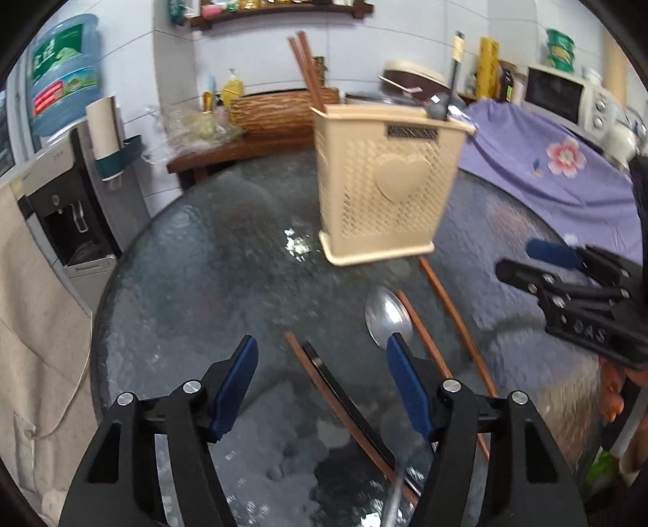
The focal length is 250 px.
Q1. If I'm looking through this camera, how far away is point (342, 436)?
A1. around 5.8 in

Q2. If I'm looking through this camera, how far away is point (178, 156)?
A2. around 24.9 in

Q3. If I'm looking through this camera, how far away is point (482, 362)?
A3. around 6.9 in

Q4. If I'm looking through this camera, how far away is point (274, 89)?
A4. around 34.3 in

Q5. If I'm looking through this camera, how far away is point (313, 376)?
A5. around 7.0 in

